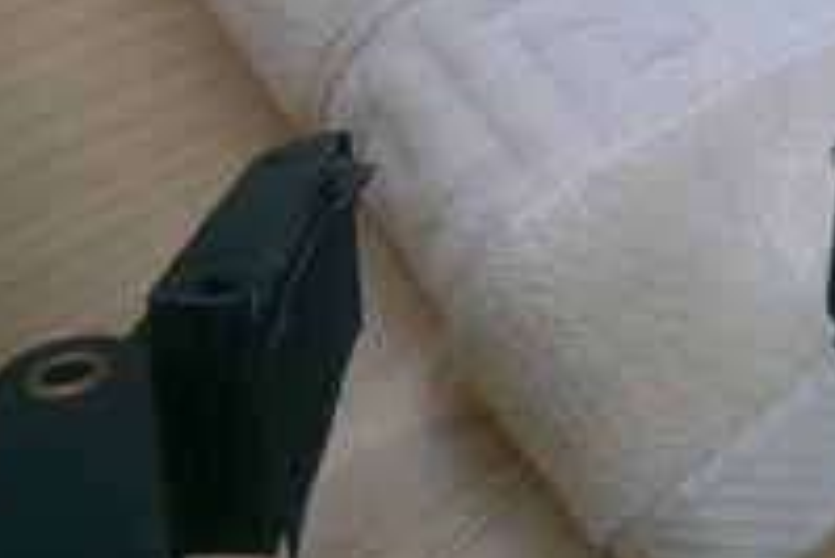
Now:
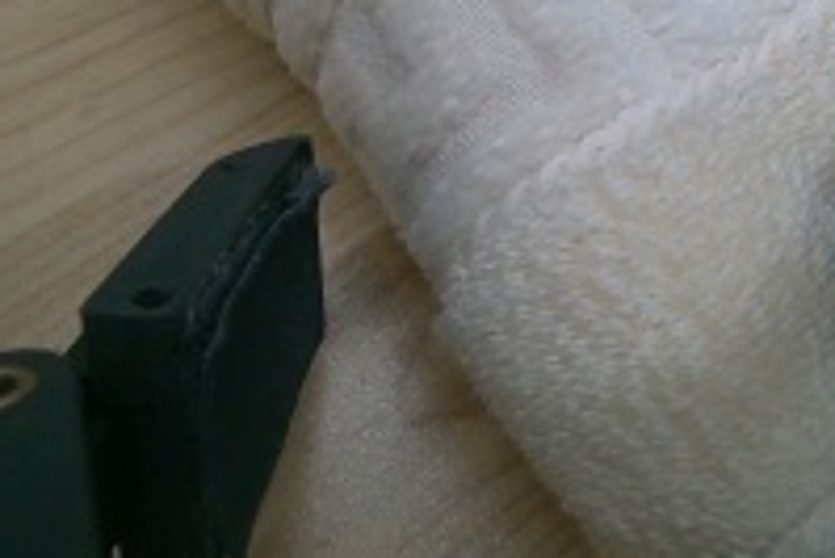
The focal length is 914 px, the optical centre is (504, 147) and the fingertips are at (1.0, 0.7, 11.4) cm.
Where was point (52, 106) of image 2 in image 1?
[166, 200]
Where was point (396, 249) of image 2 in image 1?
[421, 296]
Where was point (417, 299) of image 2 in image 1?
[435, 335]
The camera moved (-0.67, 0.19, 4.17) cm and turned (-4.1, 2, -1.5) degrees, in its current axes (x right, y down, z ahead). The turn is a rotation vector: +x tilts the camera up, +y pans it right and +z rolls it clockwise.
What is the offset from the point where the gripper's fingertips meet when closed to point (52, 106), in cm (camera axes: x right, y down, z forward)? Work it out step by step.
In image 1: (166, 200)
Lens distortion: small
Corrected for the turn = (166, 200) rotated by (4.1, -2, 1.5) degrees = (129, 125)
Parallax in x = 129 - 52 = 77 px
Pixels from centre = 129 - 504 = -375 px
Depth = (focal length * move right - pixels from centre * move ahead) / parallax = (914 * (-0.67) - (-375) * 4.17) / 77 = (-612.38 - (-1563.75)) / 77 = 951.37 / 77 = 12.4 cm
Right of the camera = (x - centre x) * depth / focal length = (52 - 504) * 12.4 / 914 = -6.1 cm
Down from the camera = (y - centre y) * depth / focal length = (106 - 147) * 12.4 / 914 = -0.6 cm
From the fingertips = (right, down, depth) - fingertips = (-6.1, -0.6, 12.4) - (1.0, 0.7, 11.4) = (-7.1, -1.3, 1.0) cm
Would the fingertips close on that exact spot? no
